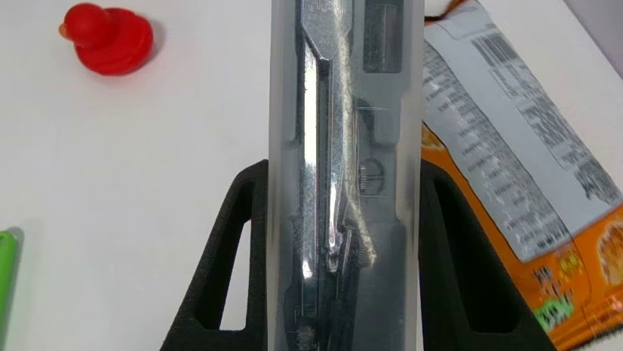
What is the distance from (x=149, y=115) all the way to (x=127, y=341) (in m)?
0.14

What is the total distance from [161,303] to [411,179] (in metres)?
0.21

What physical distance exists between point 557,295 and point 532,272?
1.7 cm

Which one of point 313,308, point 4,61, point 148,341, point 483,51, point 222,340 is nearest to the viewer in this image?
point 222,340

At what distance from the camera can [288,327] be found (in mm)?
107

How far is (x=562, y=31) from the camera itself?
347 millimetres

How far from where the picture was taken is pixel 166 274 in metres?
0.28

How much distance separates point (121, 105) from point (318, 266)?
0.25 meters

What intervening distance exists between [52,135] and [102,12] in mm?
83

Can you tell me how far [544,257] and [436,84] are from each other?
0.352ft

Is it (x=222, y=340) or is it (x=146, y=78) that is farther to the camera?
(x=146, y=78)

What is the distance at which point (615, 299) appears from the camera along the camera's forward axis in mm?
255

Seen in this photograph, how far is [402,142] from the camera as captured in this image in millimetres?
110

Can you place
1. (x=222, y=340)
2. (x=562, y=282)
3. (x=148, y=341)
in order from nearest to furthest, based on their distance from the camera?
1. (x=222, y=340)
2. (x=562, y=282)
3. (x=148, y=341)

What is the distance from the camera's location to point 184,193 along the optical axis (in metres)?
0.30

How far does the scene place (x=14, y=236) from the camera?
0.925ft

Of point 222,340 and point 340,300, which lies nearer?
point 222,340

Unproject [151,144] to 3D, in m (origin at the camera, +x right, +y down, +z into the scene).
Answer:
(-0.101, -0.019, 0.305)

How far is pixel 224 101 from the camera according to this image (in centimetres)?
31.7

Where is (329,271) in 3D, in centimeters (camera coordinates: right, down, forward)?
(0.4, 2.1, 10.6)

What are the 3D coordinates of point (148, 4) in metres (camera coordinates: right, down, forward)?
(-0.113, -0.117, 0.338)

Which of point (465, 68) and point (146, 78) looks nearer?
point (465, 68)

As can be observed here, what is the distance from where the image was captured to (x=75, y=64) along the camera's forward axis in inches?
12.63
